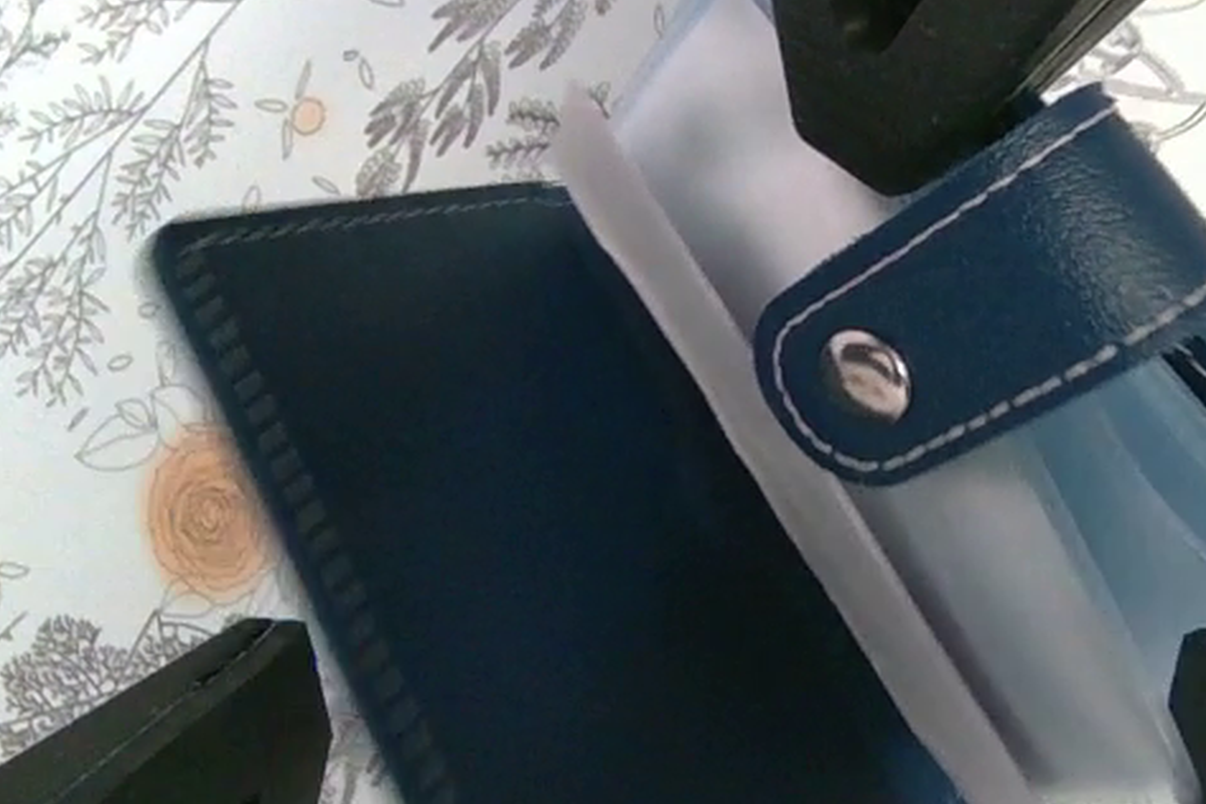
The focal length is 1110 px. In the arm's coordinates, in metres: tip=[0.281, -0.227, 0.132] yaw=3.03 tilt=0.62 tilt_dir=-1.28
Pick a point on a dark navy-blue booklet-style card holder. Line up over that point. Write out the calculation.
Dark navy-blue booklet-style card holder: pixel (647, 741)
Going straight down, the gripper lands at: (928, 536)
Offset right in the picture ≈ -0.014 m
Offset up in the picture ≈ -0.010 m
Picture right, in the arm's axes = (cos(yaw), sin(yaw)) = (cos(3.03), sin(3.03)) = (-0.994, 0.111)
Picture up, in the arm's axes = (-sin(yaw), cos(yaw)) = (-0.111, -0.994)
Move = offset right × picture right + offset up × picture up = -0.014 × (-0.994, 0.111) + (-0.010) × (-0.111, -0.994) = (0.015, 0.008) m
Goal = tip + move = (0.281, -0.227) + (0.015, 0.008) = (0.296, -0.219) m
Distance to move = √(0.015² + 0.008²) = 0.017 m
Lined up before moving (within 0.02 m)? 0.017 < 0.02, so yes
